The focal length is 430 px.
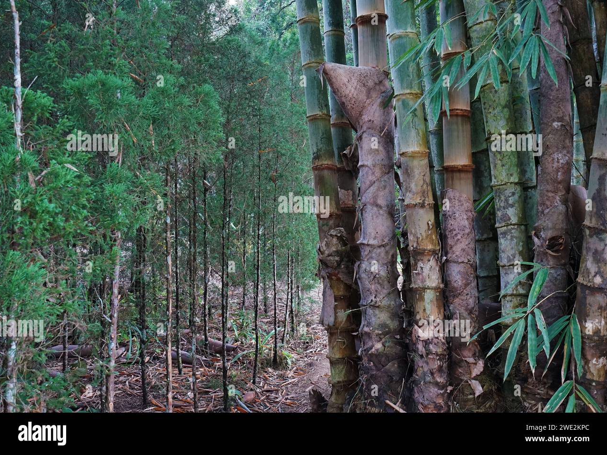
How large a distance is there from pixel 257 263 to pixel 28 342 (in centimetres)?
265

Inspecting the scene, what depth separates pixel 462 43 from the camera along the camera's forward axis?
6.77 ft

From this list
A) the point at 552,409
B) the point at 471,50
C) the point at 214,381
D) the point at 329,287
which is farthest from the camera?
the point at 214,381

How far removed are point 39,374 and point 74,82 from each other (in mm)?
1263

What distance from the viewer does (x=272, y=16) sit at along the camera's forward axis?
5.66 m

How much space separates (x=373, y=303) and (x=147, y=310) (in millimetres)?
3166

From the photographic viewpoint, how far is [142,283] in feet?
10.3

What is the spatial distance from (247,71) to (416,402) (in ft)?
10.3

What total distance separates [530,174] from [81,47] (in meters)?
2.41

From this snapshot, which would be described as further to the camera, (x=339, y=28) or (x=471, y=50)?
(x=339, y=28)

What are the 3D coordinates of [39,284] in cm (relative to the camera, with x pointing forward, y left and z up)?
(163, 101, -22)

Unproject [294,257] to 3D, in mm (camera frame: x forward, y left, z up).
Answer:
(5820, 123, -414)

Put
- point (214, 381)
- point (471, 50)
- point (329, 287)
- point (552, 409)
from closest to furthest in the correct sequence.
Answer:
point (552, 409), point (471, 50), point (329, 287), point (214, 381)

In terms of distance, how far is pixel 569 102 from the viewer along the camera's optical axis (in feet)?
6.18

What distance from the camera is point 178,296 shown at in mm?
3575

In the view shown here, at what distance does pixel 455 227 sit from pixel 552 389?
2.64 feet

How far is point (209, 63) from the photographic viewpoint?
350 centimetres

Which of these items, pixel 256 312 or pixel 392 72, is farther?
pixel 256 312

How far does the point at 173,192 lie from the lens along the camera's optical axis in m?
3.46

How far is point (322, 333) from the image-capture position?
6.14 metres

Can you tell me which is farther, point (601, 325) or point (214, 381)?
point (214, 381)

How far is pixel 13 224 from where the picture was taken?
1.58 m

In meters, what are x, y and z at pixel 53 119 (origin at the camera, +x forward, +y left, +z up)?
(1.85, 1.09, 0.47)
